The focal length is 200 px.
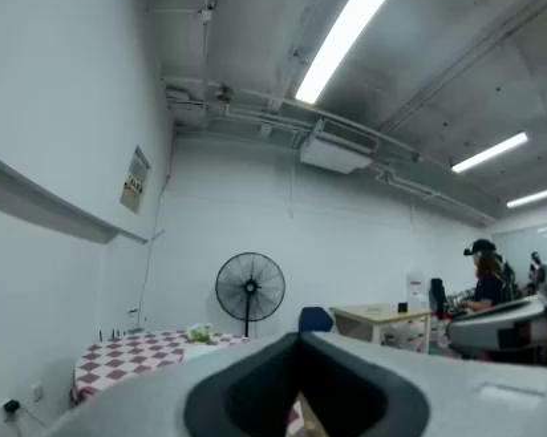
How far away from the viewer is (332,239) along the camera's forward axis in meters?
2.853

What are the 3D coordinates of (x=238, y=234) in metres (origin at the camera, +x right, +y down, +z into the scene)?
(-0.450, 0.200, 2.542)

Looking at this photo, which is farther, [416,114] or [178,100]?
[416,114]

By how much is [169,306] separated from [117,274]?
781 mm

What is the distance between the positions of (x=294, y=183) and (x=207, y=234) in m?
1.398

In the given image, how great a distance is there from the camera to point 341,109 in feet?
8.305

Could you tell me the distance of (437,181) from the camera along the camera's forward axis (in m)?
3.425

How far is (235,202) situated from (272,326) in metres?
1.681

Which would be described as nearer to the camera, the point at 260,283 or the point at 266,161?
the point at 260,283

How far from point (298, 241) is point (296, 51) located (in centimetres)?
220.1

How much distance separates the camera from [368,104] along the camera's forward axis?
2.334 m

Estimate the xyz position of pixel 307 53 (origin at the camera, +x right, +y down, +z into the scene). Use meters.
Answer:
(0.288, -1.566, 1.606)

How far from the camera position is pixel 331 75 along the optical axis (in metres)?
1.431

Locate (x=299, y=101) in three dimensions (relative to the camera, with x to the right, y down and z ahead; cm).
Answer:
(28.5, -138.6, 219.8)

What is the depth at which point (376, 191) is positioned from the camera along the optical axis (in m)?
3.291

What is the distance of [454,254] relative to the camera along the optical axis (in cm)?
357.1

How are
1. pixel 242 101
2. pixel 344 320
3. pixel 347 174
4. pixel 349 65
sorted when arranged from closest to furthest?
1. pixel 349 65
2. pixel 242 101
3. pixel 344 320
4. pixel 347 174

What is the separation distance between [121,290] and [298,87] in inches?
97.53

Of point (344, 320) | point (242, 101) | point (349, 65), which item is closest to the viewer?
point (349, 65)

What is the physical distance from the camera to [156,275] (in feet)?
7.081

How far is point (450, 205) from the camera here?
3448mm

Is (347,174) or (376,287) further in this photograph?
(347,174)

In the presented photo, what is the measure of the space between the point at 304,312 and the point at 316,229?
3.939 ft
